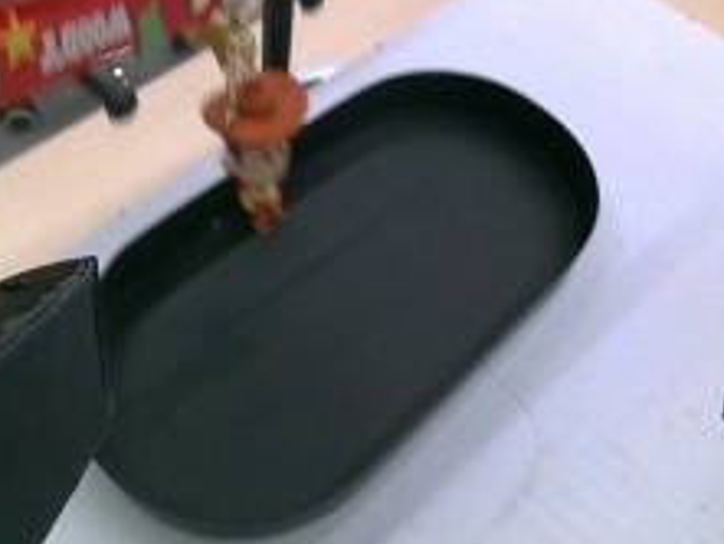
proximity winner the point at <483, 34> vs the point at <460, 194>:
point at <460, 194>
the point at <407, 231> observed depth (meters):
0.393
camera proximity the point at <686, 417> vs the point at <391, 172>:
point at <686, 417>
